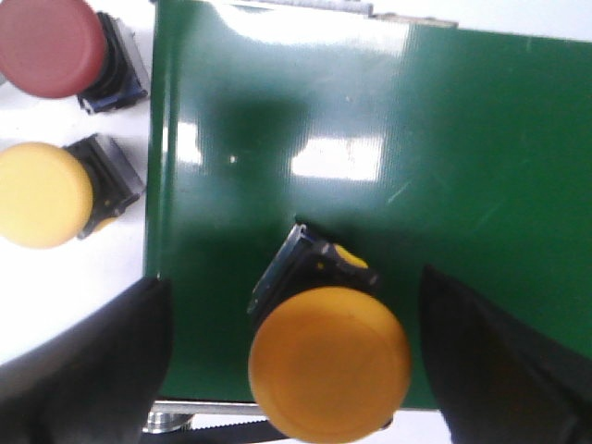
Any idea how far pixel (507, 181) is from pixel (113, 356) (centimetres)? 15.4 cm.
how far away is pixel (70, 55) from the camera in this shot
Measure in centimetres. 15.8 cm.
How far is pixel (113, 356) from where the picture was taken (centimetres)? 8.5 cm.
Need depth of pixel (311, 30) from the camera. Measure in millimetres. 166 mm.
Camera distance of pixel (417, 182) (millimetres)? 177 mm.
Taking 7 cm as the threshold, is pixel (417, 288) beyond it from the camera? Yes.
